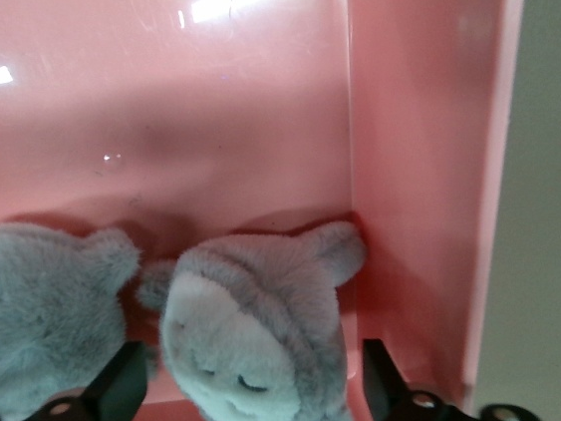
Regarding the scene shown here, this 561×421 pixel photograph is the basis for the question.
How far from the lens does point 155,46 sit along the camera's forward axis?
158mm

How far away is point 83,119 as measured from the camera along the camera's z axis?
0.551 feet

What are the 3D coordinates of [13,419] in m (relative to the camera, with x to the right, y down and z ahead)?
(-0.099, 0.078, 0.142)

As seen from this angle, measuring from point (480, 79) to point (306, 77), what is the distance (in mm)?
97

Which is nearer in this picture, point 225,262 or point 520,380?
point 225,262

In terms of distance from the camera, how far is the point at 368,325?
0.194 meters

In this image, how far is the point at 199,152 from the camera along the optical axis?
17.6 centimetres

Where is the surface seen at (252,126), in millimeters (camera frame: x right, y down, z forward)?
(-13, -38, 173)

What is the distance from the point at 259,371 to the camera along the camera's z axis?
0.137 meters

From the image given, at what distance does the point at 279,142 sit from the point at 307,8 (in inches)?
2.22

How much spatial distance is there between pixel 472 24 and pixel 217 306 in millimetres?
118

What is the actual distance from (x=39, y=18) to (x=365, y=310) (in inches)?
7.60

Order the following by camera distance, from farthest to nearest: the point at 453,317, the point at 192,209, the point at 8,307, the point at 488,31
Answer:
1. the point at 192,209
2. the point at 8,307
3. the point at 453,317
4. the point at 488,31

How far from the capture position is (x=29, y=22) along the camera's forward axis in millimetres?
152

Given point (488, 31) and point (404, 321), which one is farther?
point (404, 321)

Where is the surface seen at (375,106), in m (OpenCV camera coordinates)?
(0.035, -0.039, 0.144)

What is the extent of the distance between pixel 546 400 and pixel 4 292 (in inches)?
12.19

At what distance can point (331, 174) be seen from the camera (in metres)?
0.183

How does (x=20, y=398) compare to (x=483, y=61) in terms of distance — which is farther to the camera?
(x=20, y=398)

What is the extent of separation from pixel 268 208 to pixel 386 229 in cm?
6.1

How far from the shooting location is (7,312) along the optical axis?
13.4 cm

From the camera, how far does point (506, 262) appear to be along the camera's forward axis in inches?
8.21

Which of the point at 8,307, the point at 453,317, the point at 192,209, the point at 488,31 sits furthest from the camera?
the point at 192,209
